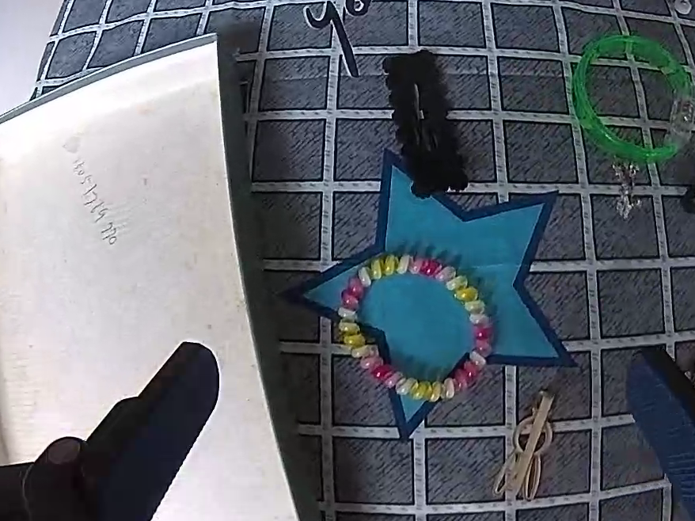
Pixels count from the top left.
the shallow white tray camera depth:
22.8 cm
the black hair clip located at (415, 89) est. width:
2.7 cm
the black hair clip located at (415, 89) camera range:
25.4 cm
